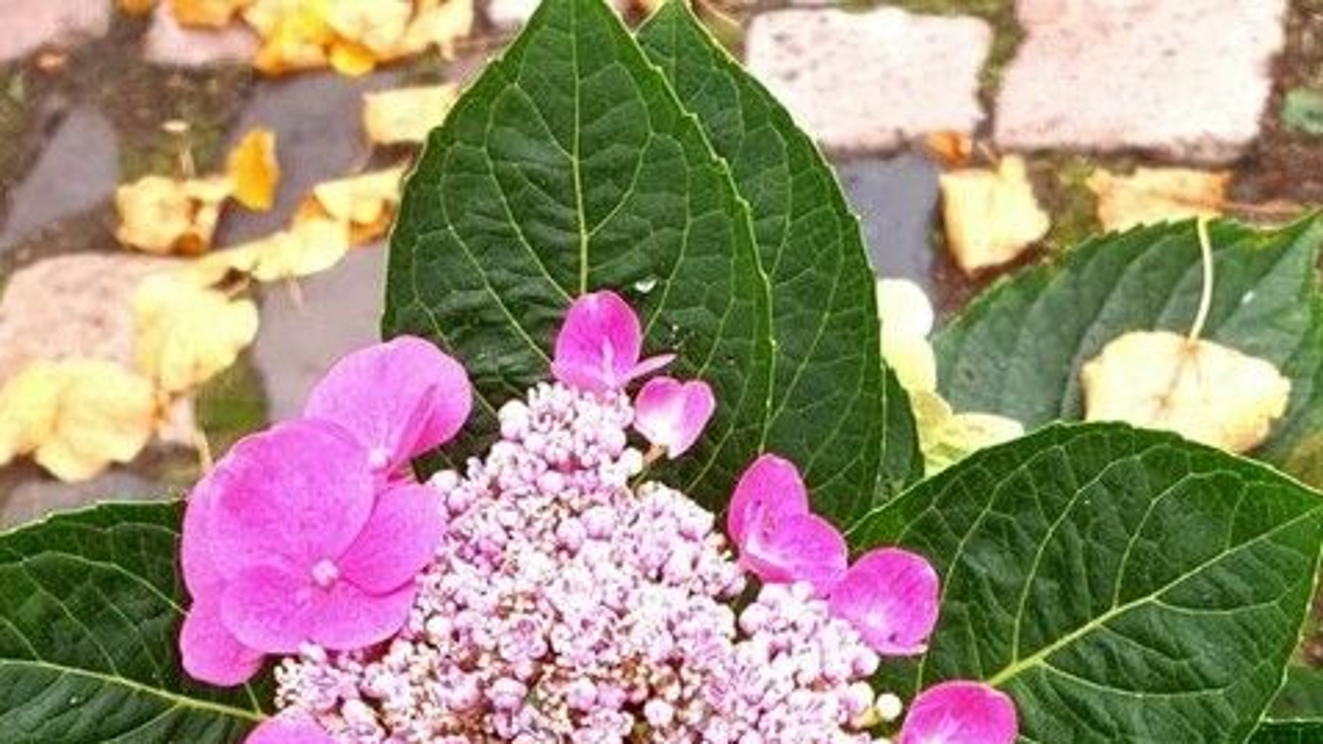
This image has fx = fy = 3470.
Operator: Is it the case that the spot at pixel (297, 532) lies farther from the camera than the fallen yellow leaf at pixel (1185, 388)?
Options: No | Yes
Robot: No
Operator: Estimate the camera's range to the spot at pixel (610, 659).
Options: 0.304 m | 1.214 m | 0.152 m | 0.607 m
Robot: 0.607 m
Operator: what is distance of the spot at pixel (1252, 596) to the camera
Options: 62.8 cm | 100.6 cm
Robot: 62.8 cm
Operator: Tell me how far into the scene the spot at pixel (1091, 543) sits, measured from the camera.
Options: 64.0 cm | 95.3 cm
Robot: 64.0 cm
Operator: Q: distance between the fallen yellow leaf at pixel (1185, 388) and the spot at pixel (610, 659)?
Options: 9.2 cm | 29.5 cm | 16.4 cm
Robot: 29.5 cm
